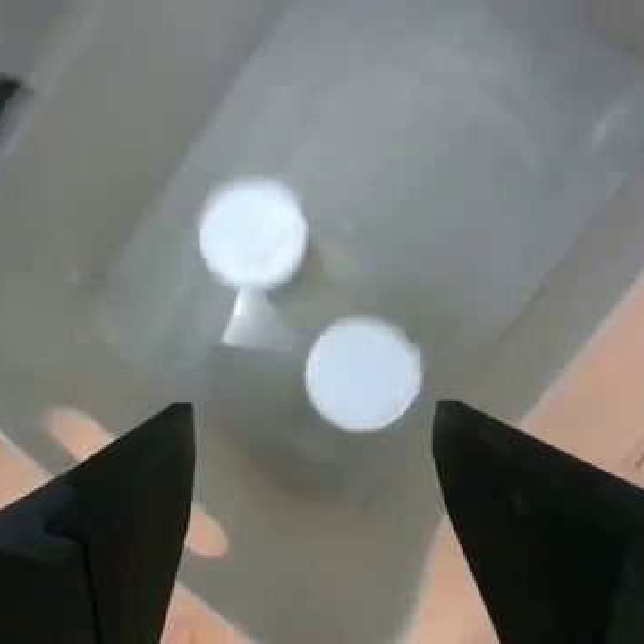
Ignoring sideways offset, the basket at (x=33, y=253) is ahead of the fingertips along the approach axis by 6.1 cm.
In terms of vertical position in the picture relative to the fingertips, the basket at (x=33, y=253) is further up.
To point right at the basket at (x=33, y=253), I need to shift 7.6 cm to the left and 2.0 cm up.
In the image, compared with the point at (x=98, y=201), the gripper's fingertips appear lower.
